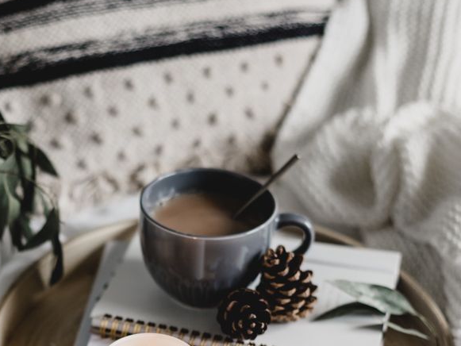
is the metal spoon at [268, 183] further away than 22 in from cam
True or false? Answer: true
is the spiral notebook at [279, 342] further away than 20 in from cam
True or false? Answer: true
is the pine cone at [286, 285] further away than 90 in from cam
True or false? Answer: false
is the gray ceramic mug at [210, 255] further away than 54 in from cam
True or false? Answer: false
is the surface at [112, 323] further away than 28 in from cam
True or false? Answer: true
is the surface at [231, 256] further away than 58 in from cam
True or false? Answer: false
